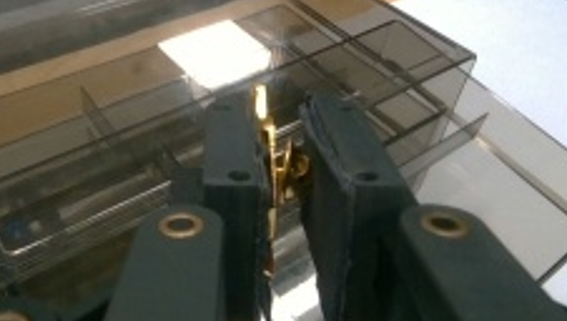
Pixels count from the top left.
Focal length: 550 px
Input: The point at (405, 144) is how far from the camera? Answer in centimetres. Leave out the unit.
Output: 28.1
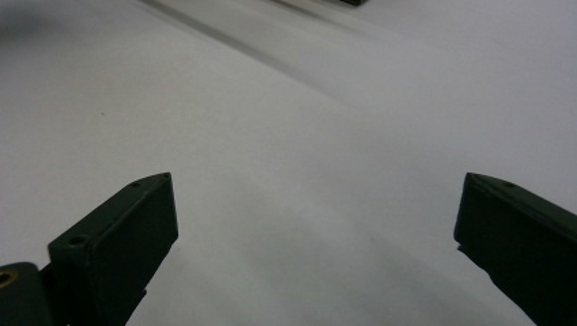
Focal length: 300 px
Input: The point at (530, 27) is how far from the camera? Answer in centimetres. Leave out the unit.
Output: 21.8
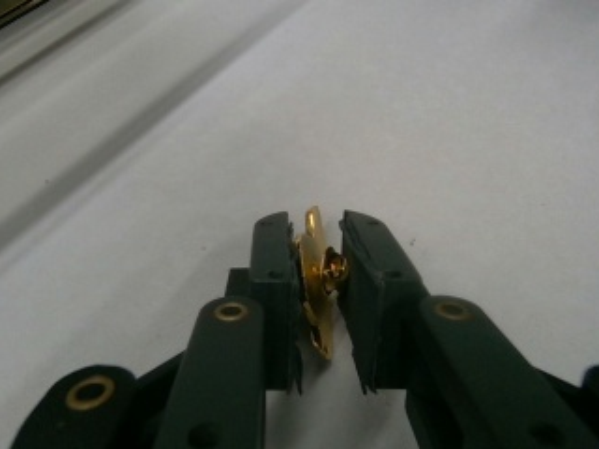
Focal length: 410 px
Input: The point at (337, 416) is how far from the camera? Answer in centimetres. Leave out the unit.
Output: 9.7
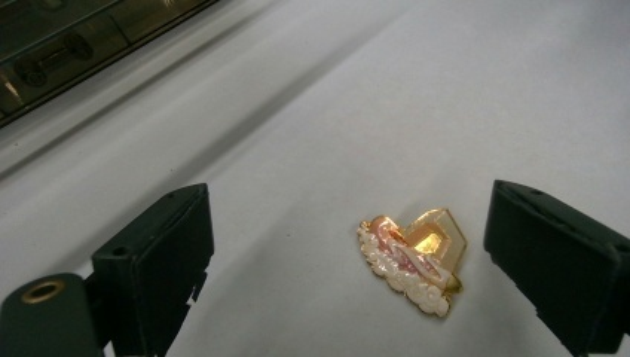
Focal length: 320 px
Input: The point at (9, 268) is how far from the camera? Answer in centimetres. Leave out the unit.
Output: 12.6
